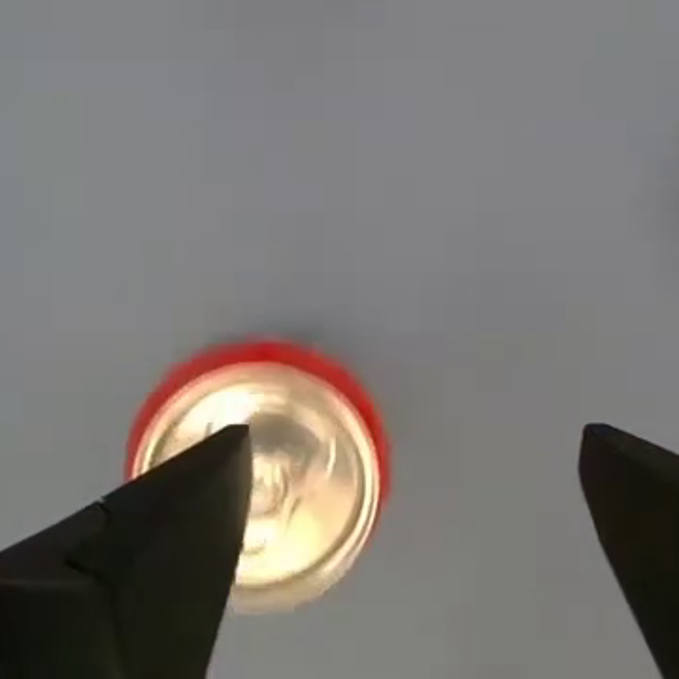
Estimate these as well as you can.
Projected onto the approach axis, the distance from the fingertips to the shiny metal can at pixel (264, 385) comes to 4.4 cm.
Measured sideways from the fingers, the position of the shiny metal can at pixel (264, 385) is 3.4 cm left.
